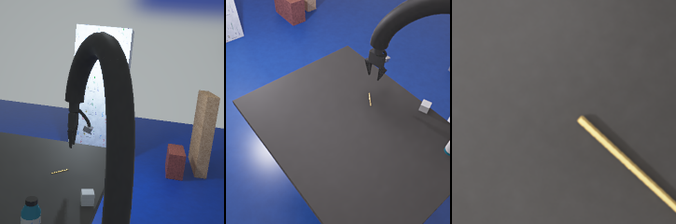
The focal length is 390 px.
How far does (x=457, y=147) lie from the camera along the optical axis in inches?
7.55

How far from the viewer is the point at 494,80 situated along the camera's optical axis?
18.0 cm

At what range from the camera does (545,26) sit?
17.1 cm

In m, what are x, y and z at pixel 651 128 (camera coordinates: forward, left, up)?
(0.184, -0.041, -0.008)

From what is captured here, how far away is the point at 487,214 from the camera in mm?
203

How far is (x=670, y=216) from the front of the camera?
0.199 m

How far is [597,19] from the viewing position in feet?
0.553

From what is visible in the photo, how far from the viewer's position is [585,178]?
19.4 centimetres

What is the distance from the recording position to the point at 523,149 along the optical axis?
19.1 cm

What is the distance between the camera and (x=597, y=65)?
0.175 metres
